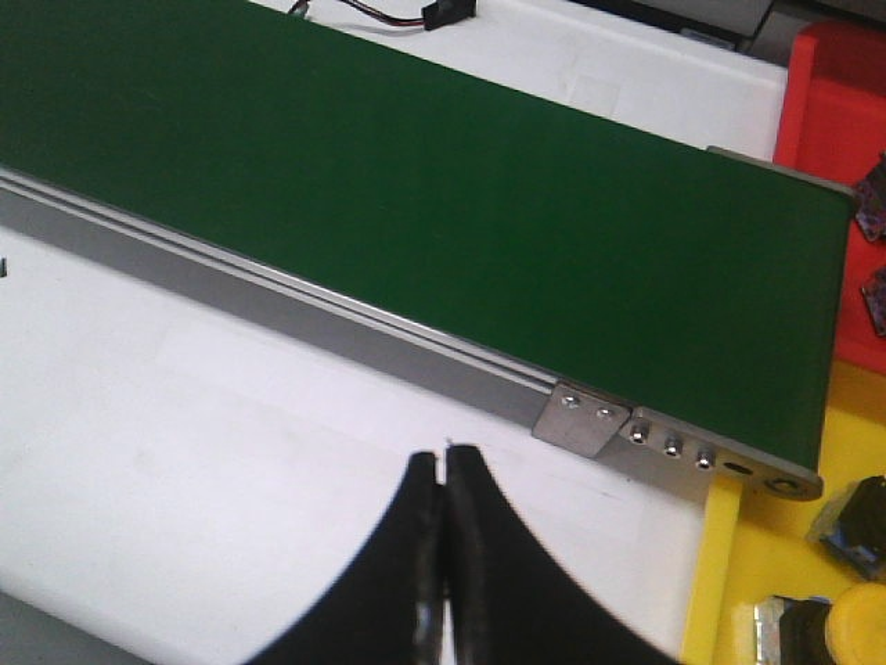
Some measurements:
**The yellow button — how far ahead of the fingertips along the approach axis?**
3.7 inches

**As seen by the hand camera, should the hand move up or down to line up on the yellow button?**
down

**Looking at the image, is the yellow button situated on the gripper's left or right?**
right

